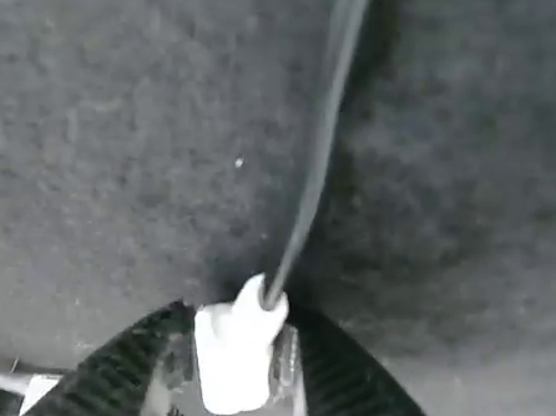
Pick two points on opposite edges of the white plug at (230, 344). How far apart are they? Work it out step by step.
True size ≈ 1.7 cm
Edges: (196, 344), (272, 344)
Size in the image = 272 − 196 = 76 px
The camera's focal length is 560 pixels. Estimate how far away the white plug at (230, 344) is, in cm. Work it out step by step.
Distance = focal length × true size / size in the image = 560 × 1.7 / 76 = 12.5 cm
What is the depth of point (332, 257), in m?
0.110
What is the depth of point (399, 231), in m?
0.098
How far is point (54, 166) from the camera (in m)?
0.100
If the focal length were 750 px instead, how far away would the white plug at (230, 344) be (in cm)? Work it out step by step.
Distance = focal length × true size / size in the image = 750 × 1.7 / 76 = 16.8 cm
